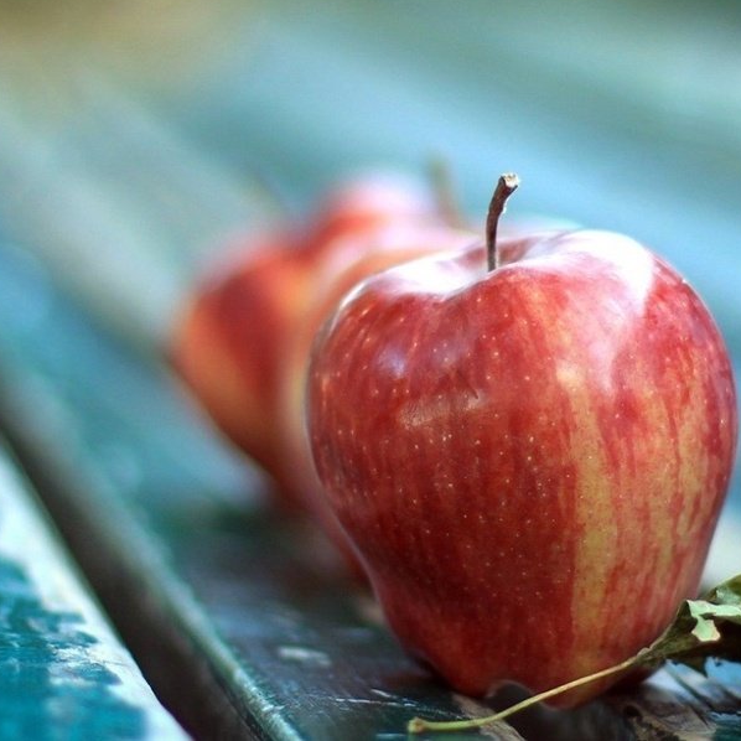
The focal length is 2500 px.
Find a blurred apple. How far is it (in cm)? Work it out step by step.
Location: (278, 314)
Edges: (213, 420), (371, 174)
Size in pixels = √((371 − 213)² + (420 − 174)²) = 292 px
Actual size ≈ 6.7 cm
Distance = focal length × actual size ÷ size in pixels = 2500 × 6.7 ÷ 292 = 57.4 cm
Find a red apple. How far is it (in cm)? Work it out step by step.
Location: (526, 449)
Edges: (511, 177), (533, 688)
Size in pixels = √((533 − 511)² + (688 − 177)²) = 511 px
Actual size ≈ 8.9 cm
Distance = focal length × actual size ÷ size in pixels = 2500 × 8.9 ÷ 511 = 43.5 cm
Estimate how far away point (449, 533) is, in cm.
43.3
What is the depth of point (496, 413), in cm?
42.6
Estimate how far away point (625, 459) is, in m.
0.429
